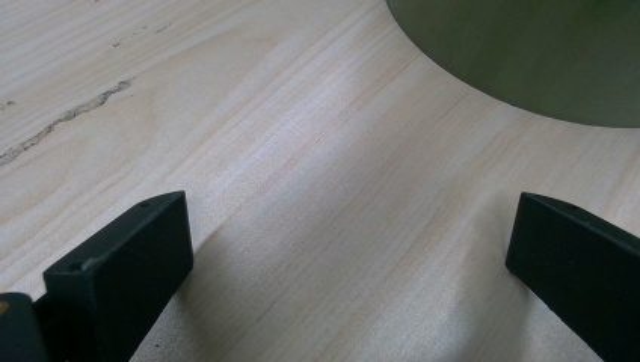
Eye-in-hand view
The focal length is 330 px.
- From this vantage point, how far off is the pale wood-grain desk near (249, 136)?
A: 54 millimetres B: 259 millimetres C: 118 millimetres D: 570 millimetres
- C
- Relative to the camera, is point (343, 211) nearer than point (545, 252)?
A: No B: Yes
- A
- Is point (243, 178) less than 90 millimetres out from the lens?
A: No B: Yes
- A
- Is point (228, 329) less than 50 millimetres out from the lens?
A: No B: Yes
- A
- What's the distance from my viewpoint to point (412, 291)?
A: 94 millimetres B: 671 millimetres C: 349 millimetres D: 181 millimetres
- A
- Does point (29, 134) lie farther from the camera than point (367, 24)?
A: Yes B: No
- B
